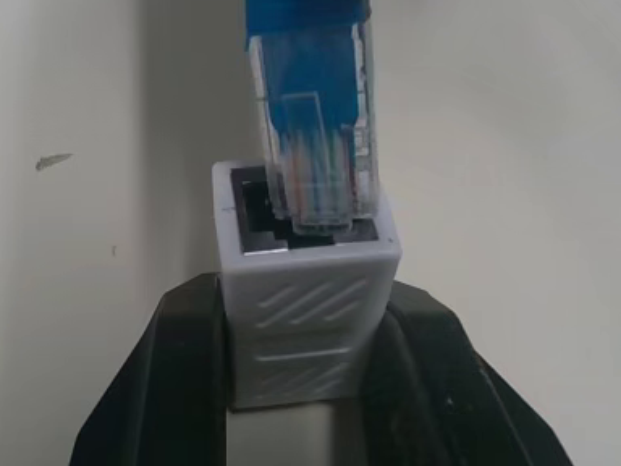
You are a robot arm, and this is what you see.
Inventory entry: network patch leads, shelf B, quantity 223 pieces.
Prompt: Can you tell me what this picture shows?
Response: A gripper with dark fingers holds a white block with a socket in its top, while a clear plug on a blue cable is at the opening, above a pale surface.

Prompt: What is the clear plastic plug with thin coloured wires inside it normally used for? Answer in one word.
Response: Networking

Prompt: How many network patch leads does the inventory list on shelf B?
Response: The inventory lists 223 pieces.

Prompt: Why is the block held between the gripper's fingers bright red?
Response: The block isn't red; it's white.

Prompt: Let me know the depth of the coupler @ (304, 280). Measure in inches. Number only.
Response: 2.9

